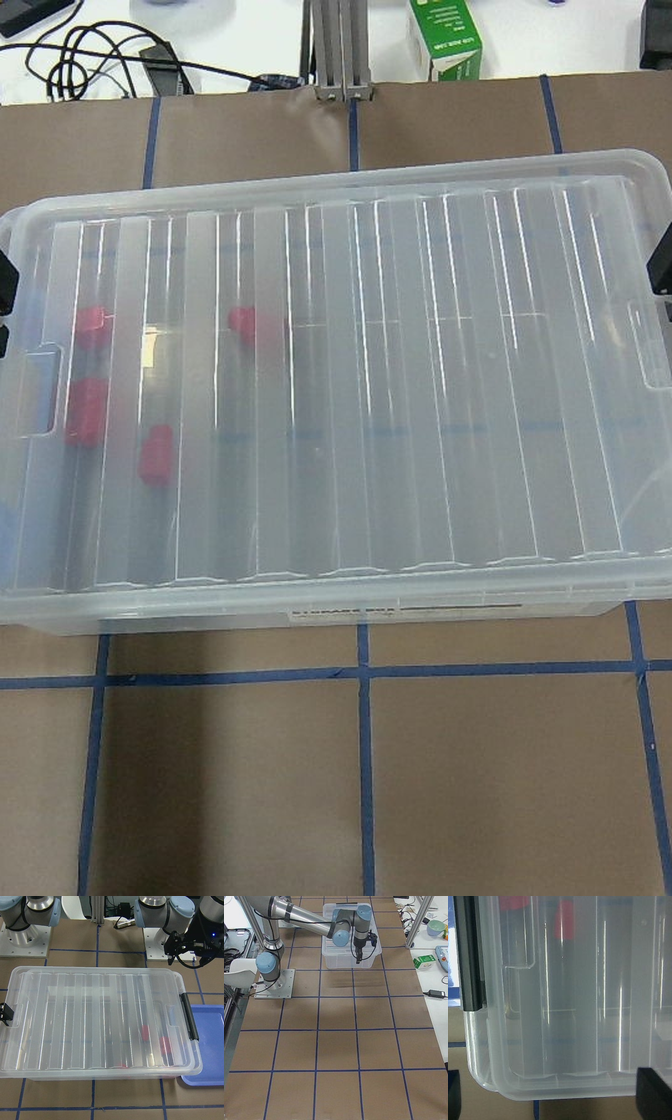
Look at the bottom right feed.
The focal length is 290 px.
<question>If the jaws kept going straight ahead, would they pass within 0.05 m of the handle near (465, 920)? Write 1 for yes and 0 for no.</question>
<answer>0</answer>
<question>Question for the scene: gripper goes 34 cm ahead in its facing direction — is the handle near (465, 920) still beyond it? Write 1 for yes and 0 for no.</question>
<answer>0</answer>
